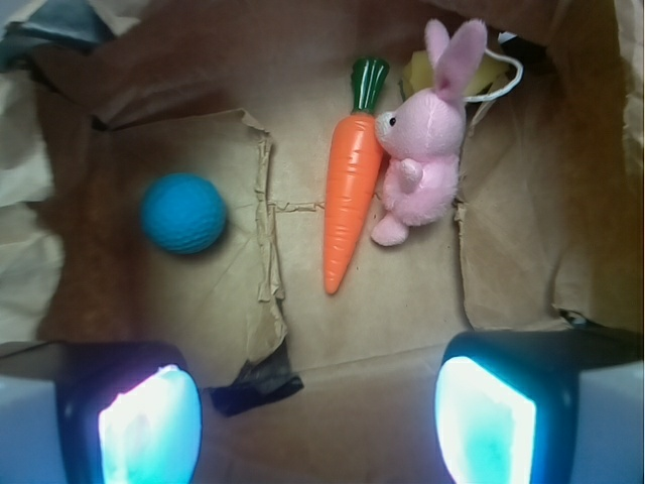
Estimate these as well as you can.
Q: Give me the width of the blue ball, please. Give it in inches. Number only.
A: 1.6
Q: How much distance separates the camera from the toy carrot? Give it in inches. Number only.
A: 6.9
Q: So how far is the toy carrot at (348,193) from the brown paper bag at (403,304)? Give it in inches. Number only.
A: 2.8
